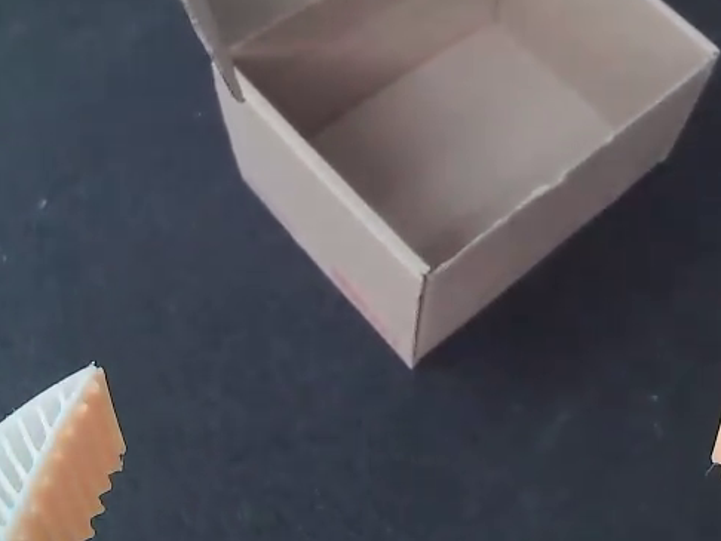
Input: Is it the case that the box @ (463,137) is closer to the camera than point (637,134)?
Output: No.
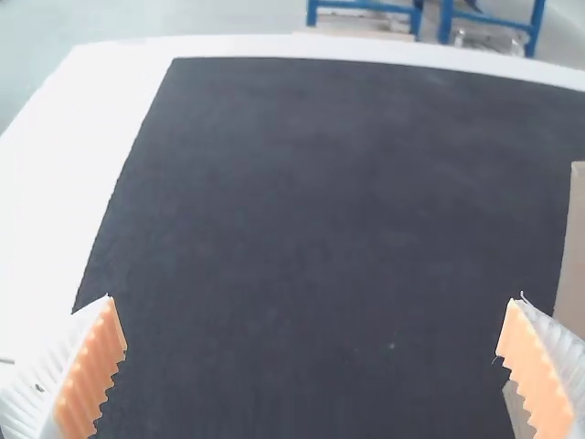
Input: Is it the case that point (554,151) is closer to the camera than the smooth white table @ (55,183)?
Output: No.
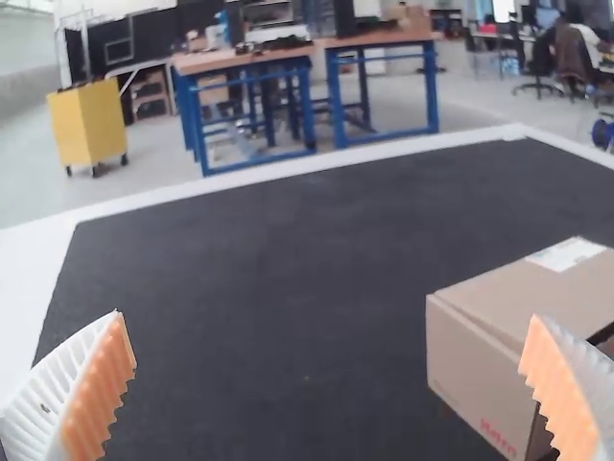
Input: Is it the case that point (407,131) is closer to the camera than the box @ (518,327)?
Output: No.
